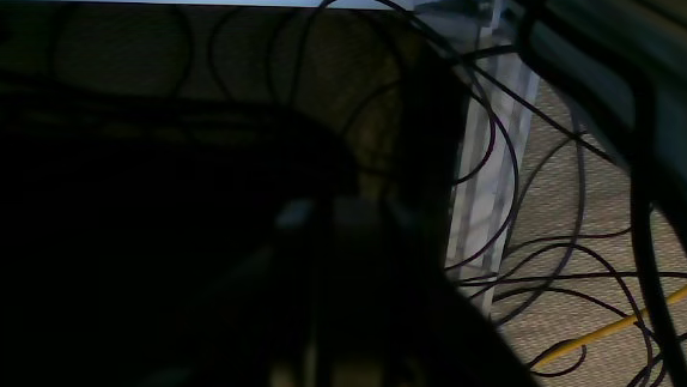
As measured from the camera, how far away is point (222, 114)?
657 mm

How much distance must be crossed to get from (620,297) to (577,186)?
15.1 centimetres

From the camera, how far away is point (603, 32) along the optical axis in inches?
12.59

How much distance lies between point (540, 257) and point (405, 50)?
0.268 metres

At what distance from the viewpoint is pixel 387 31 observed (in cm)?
62.7

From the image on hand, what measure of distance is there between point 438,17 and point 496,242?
8.73 inches

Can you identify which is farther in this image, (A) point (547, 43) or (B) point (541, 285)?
(B) point (541, 285)

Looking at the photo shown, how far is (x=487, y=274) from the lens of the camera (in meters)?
0.666

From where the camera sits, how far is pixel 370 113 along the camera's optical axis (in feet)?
2.162

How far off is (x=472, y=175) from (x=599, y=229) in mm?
184

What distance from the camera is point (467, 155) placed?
61.1 centimetres

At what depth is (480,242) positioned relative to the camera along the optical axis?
64.7 cm

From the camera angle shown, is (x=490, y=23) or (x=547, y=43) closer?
(x=547, y=43)

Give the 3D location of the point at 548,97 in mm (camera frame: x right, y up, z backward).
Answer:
(193, 87, -631)

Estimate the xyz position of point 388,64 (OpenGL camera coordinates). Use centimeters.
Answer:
(4.3, 12.0, -64.0)

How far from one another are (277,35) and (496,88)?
20.8 centimetres

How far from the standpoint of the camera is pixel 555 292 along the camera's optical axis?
0.728 meters

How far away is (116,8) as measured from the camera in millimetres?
626

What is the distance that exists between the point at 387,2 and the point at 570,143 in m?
0.240

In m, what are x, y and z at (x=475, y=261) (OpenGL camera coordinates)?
(0.134, -0.071, -0.659)
